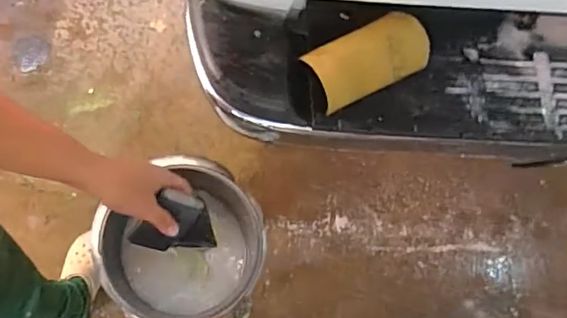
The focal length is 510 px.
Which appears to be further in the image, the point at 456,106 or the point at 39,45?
the point at 39,45

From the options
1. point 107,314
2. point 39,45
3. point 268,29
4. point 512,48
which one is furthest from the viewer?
point 39,45

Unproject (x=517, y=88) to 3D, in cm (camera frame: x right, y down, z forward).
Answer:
(28.8, -8.6, 67.8)

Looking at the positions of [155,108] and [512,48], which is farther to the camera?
[155,108]

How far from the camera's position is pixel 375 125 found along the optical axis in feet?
2.063

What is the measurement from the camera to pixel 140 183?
1.729ft

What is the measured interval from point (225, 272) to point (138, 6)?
1.054m

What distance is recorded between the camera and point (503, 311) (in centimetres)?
145.1

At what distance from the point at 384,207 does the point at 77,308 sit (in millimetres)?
870

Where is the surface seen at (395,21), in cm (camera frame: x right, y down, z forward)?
(12.9, -16.2, 63.0)

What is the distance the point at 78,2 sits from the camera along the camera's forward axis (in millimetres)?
1497

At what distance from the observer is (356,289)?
1400mm

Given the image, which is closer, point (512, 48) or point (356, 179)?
point (512, 48)

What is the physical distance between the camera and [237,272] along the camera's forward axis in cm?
80.5

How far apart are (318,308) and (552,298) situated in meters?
0.677

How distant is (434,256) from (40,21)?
1341 millimetres

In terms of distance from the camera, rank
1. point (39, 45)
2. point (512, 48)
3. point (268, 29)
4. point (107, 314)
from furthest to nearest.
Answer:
point (39, 45) → point (107, 314) → point (512, 48) → point (268, 29)

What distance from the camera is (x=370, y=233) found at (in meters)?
1.451

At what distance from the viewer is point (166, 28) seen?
1.531 m

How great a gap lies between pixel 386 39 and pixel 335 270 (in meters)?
0.907

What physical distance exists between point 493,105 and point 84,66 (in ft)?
3.863

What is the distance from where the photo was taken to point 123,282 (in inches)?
30.25

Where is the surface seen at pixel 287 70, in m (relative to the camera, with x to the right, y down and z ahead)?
(0.002, -0.103, 0.603)
